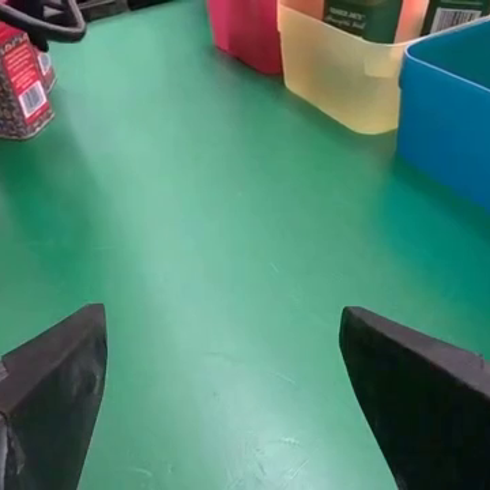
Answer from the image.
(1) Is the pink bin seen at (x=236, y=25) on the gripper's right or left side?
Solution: right
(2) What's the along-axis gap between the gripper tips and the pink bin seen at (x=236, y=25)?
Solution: approx. 35.3 centimeters
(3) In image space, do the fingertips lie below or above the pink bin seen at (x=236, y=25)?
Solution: below
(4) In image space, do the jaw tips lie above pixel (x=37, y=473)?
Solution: yes
